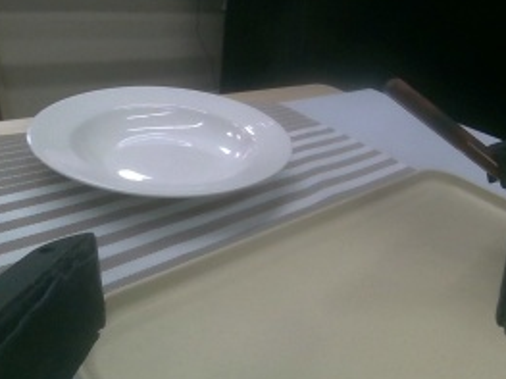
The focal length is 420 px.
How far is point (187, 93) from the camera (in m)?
0.435
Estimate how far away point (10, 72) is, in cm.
131.4
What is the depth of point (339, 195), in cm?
37.1
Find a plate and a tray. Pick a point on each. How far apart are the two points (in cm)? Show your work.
Plate: pixel (160, 141), depth ≈ 39.4 cm
Tray: pixel (316, 341), depth ≈ 22.9 cm
Difference across the image ≈ 18.8 cm
Depth difference = 39.4 - 22.9 = 16.5 cm
Straight-line distance = √(difference across the image² + depth difference²) = √(18.8² + 16.5²) = 25.0 cm
